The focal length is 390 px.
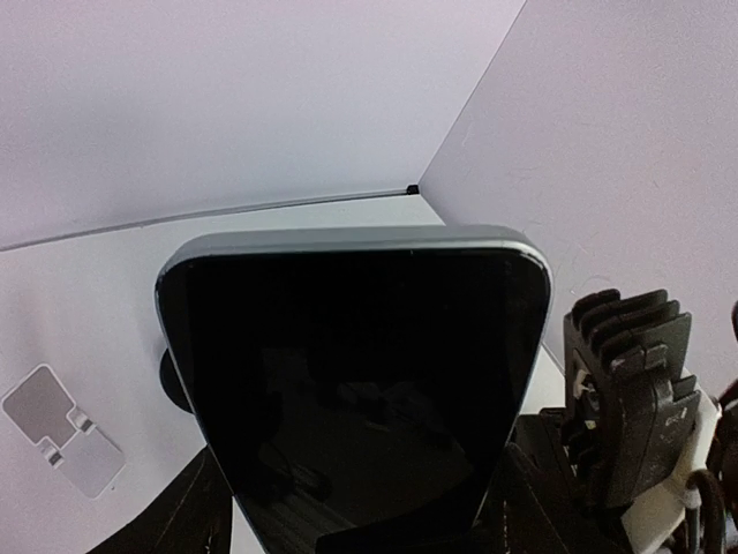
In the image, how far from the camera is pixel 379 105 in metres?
0.68

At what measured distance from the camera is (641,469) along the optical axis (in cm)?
6.5

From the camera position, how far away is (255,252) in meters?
0.06

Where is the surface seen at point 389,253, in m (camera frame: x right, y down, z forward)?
(0.005, -0.003, 0.063)

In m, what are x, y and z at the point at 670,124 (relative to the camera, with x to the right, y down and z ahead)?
(0.533, -0.250, 0.491)

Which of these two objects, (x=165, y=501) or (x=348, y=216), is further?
(x=348, y=216)

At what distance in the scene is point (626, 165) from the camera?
57.7 centimetres

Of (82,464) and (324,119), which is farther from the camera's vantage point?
(324,119)

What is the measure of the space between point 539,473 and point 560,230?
74.1cm

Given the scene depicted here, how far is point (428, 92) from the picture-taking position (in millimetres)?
720

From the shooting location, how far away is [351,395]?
2.97 inches

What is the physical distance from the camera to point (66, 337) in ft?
1.30

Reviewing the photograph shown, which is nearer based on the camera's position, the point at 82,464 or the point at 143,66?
the point at 82,464

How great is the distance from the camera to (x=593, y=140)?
24.19 inches

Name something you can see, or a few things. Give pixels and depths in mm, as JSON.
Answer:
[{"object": "phone", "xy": [359, 382], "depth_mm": 74}]

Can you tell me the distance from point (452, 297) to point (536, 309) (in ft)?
0.06

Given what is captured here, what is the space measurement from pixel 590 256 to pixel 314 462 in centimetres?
74.7

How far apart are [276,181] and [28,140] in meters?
0.43
